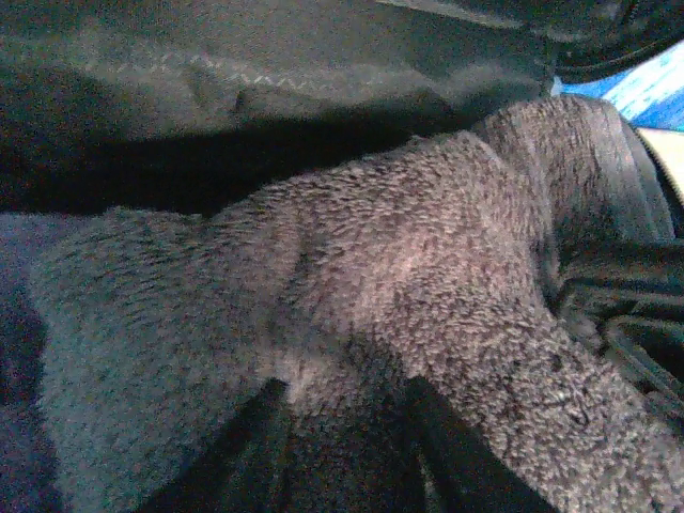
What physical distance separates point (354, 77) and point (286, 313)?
8.6 cm

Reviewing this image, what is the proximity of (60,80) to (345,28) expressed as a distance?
0.085 meters

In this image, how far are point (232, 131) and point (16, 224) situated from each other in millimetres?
66

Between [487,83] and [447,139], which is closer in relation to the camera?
[447,139]

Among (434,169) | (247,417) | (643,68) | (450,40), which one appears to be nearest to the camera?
(247,417)

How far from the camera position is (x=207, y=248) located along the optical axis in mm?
101

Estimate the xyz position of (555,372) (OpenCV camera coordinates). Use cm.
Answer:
(5.1, 2.8, 10.1)

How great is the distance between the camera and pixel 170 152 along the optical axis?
0.448ft

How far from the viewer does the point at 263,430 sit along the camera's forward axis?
0.074 meters

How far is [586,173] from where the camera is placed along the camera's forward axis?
13.3cm

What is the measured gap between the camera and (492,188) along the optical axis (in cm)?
12.9

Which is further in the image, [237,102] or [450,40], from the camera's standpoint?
[450,40]

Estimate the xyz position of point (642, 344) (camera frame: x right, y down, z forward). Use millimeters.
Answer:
(79, 23, 109)

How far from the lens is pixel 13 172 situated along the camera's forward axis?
0.127 meters

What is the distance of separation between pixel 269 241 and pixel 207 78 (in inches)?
2.13

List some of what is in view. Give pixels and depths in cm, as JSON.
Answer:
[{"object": "grey towel", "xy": [428, 267], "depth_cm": 11.2}]

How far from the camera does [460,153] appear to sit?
0.130 meters

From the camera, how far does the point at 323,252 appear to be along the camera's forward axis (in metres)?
0.105
